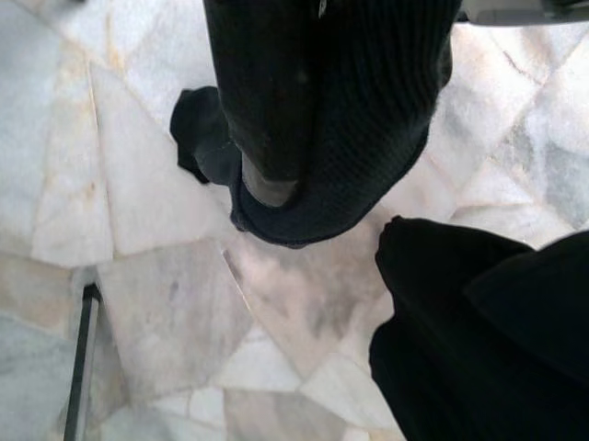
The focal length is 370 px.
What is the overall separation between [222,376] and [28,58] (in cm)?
66.5

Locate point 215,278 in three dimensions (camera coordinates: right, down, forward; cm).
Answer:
(-15.3, 10.5, 69.8)

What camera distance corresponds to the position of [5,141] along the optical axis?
23.65 inches

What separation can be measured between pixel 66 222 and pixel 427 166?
65.6 centimetres

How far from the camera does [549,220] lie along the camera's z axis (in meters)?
0.71

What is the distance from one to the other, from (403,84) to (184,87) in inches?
23.52

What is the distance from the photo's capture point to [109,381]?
2.434 ft

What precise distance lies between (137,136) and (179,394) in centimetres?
53.0

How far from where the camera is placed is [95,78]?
58.7 centimetres

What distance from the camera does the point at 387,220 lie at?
68.9 centimetres

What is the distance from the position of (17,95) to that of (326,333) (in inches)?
27.14

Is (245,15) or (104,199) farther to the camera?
(104,199)

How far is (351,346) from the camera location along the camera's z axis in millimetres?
764

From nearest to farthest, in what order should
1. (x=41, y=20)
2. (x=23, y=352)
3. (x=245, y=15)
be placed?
(x=245, y=15), (x=41, y=20), (x=23, y=352)

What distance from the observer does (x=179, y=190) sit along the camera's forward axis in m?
0.65

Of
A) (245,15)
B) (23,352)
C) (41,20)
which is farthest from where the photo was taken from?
(23,352)

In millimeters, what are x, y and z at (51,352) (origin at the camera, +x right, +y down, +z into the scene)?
(-482, 255, 712)

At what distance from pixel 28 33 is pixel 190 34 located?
249mm

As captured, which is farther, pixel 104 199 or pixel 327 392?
pixel 327 392

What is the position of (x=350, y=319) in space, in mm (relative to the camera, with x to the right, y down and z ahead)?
(110, 195, 746)

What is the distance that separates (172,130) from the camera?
2.013ft

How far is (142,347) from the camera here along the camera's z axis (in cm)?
72.6

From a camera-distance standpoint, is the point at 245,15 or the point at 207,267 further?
the point at 207,267
